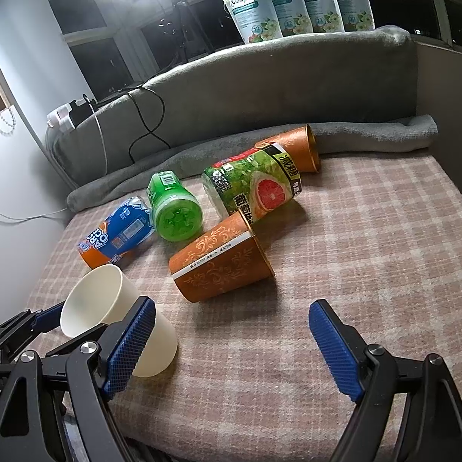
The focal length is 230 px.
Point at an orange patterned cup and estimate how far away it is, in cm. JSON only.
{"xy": [227, 258], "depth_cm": 19.4}
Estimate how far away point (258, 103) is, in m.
0.34
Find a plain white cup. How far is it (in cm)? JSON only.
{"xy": [103, 296], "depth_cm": 18.7}
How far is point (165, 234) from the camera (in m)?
0.29
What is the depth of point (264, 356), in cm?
17.7
